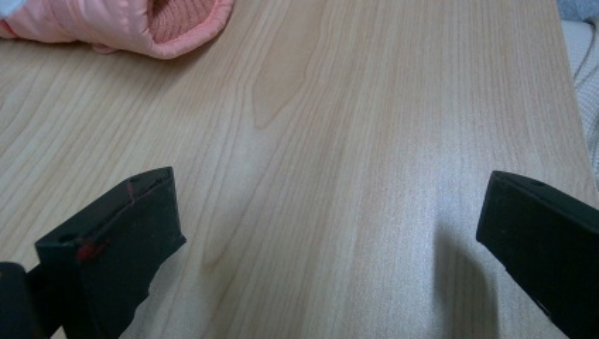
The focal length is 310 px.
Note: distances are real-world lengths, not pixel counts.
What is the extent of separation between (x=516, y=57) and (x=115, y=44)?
185 mm

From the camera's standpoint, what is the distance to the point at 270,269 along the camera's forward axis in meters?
0.102

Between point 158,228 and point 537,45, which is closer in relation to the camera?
point 158,228

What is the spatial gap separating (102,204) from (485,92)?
146 millimetres

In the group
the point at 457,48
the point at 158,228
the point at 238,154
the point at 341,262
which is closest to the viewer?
the point at 158,228

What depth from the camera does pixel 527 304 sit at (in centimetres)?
9.3

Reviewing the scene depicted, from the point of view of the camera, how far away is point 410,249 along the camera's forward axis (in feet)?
0.336

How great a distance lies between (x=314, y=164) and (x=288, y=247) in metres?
0.034

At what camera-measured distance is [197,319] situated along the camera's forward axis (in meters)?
0.096

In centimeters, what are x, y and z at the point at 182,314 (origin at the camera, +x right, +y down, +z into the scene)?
(-3.7, 4.6, 9.7)

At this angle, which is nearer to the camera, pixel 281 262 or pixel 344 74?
pixel 281 262

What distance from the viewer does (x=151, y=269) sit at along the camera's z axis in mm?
75

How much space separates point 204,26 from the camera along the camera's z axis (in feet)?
0.504

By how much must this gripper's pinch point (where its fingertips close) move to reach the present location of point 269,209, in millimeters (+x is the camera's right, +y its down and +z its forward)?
(-21, 7, -1)

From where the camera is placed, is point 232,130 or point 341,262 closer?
point 341,262

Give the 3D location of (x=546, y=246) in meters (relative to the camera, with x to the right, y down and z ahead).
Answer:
(0.054, 0.017, 0.066)

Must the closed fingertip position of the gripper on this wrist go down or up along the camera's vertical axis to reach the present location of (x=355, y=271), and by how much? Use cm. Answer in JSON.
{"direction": "down", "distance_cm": 2.6}

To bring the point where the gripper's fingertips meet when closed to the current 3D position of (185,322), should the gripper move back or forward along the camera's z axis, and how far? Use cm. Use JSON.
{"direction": "back", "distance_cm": 1.8}

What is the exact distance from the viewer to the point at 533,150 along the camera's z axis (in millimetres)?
117

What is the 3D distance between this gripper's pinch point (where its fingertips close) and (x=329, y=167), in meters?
0.011

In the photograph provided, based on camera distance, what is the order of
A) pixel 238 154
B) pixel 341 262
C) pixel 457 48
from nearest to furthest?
pixel 341 262
pixel 238 154
pixel 457 48

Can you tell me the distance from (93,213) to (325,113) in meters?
0.094

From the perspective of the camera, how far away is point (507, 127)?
0.123m

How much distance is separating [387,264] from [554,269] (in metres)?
0.045

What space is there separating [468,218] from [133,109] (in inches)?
5.81

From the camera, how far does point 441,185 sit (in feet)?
0.370

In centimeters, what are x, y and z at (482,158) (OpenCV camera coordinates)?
(7.0, -0.4, 11.7)
